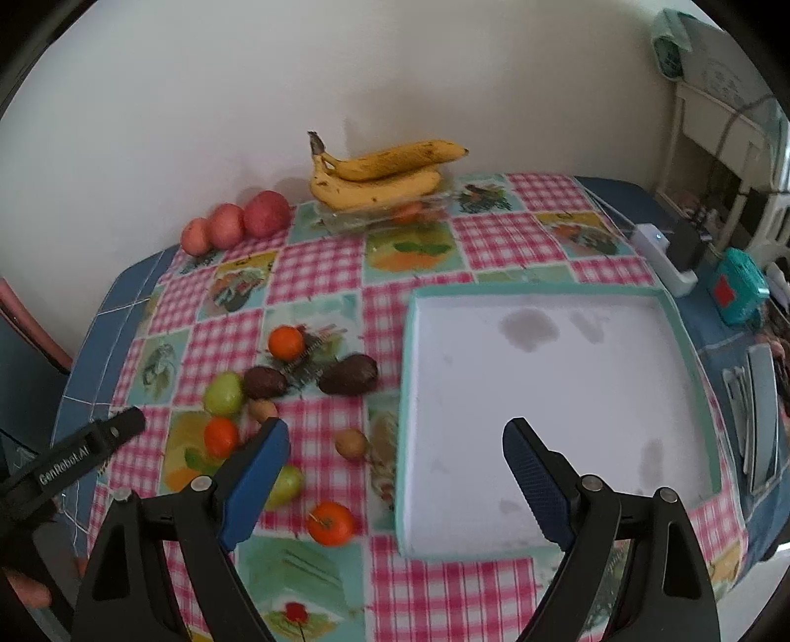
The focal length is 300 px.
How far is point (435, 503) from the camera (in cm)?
20.1
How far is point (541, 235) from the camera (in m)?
0.339
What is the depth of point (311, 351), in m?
0.300
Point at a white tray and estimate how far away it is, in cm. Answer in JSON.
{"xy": [596, 364], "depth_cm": 23.6}
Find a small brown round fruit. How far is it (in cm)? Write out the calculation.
Location: (349, 442)
Edges: (335, 444), (368, 444)
Apparent span = 368 - 335 = 33 px
Physical span ~ 2.6 cm
Depth = focal length * physical span / apparent span = 300 * 2.6 / 33 = 23.6 cm
